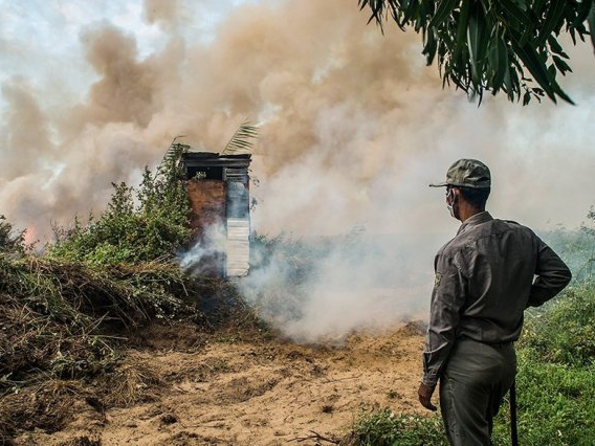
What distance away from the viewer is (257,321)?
8.91 meters

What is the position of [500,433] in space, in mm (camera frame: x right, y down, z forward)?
(1634, 1705, 3884)

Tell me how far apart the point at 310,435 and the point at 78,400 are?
2.62 metres

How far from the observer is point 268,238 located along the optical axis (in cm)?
1447

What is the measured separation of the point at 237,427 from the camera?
15.5ft

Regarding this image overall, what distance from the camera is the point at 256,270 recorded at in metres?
11.9

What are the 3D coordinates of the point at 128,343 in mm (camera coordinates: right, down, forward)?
(-2676, 1911, 7381)

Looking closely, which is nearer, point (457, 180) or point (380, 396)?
point (457, 180)

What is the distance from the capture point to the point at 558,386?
4904 millimetres

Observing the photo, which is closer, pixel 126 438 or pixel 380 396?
pixel 126 438

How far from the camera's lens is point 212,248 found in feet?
40.0

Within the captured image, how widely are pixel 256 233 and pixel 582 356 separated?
9960 millimetres

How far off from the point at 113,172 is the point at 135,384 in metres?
20.6

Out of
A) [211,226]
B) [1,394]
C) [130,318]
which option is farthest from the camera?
[211,226]

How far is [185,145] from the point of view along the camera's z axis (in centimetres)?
1307

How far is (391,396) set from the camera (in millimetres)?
5314

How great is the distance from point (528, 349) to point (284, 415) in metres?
3.45

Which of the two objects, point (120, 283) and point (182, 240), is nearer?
point (120, 283)

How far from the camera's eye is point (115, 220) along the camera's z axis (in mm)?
10384

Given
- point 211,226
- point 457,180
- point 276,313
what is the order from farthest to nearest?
1. point 211,226
2. point 276,313
3. point 457,180

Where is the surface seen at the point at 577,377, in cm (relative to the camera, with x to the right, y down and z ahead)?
(293, 162, 507)

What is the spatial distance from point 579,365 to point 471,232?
14.4ft

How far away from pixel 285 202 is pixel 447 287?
14808 millimetres
